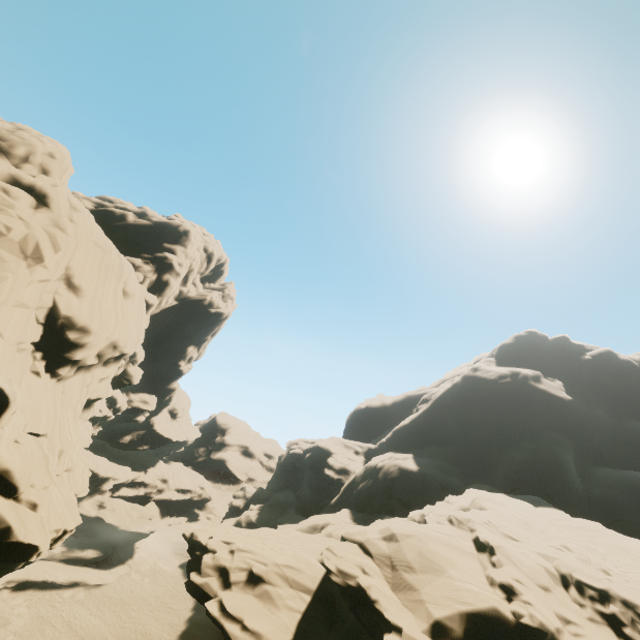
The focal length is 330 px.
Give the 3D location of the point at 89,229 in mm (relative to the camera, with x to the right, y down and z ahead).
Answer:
(-17107, -6735, 24329)

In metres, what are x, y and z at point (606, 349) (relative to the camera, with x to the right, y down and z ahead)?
(47.60, 5.01, 55.59)

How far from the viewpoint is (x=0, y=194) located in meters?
20.6

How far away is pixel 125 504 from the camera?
44.0 meters

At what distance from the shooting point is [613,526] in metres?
32.6

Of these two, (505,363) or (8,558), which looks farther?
(505,363)

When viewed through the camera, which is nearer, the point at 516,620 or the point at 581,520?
the point at 516,620

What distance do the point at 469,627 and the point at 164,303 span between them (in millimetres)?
45690

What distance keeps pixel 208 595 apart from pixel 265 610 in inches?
113

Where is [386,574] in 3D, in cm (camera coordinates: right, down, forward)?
(301, 1161, 1514)

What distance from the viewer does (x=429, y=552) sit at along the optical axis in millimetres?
15980

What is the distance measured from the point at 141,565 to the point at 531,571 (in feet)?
143

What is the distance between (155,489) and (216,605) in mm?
49109

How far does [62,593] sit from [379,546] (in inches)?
1425

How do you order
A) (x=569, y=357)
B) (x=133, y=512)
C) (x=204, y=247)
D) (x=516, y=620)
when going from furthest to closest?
(x=569, y=357), (x=204, y=247), (x=133, y=512), (x=516, y=620)

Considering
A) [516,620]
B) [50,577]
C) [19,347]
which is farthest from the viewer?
[50,577]

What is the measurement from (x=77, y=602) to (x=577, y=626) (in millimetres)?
41803

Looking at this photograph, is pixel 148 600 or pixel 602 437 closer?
pixel 148 600

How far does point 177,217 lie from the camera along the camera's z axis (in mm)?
51697

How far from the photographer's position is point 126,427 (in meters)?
57.3

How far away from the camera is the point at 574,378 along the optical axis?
52.3 metres

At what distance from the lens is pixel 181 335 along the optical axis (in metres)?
54.1

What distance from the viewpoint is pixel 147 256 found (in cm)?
4184
